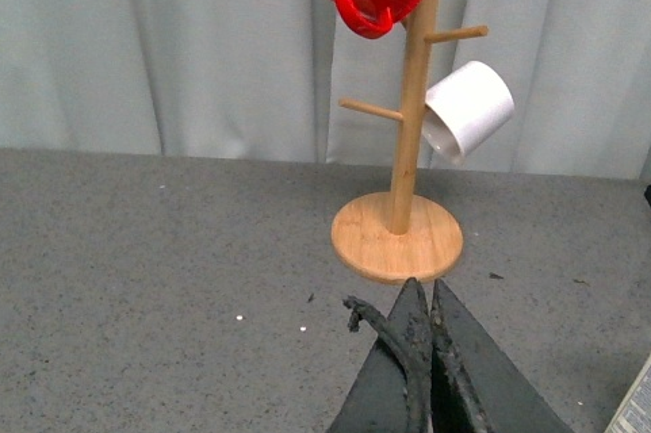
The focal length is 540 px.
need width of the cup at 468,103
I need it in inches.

3.5 in

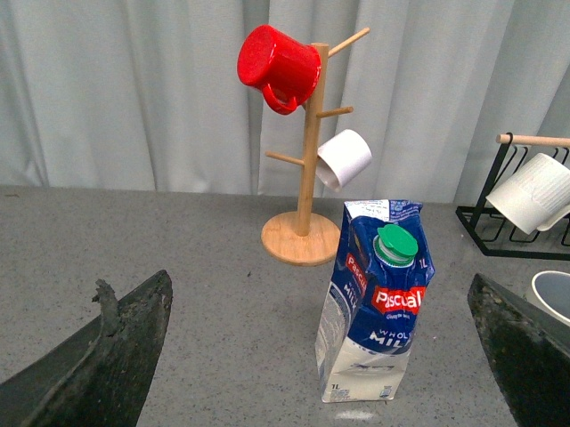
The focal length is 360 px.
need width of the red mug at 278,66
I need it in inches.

3.7 in

